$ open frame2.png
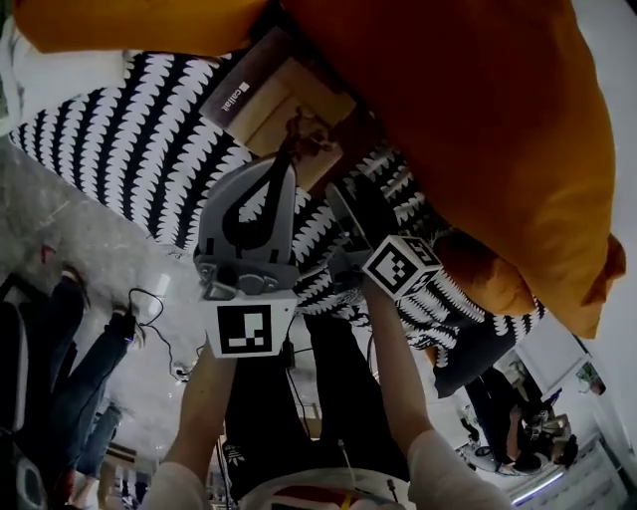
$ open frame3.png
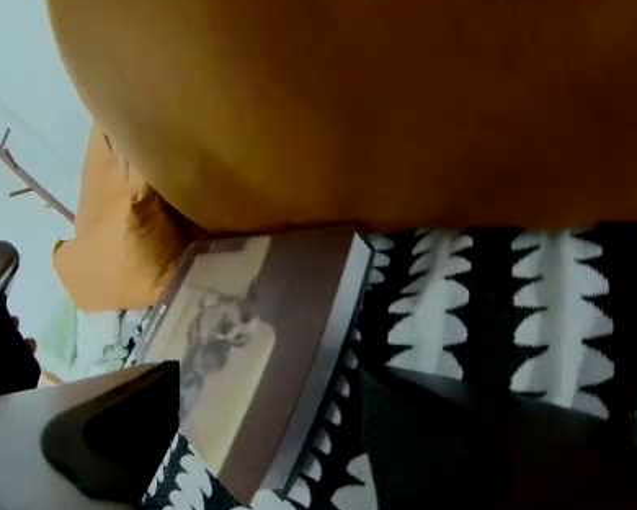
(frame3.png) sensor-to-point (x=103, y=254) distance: 292 millimeters
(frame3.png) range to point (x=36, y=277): 839 millimeters
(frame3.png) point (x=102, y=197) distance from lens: 311 millimeters
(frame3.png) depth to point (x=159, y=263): 308 millimeters
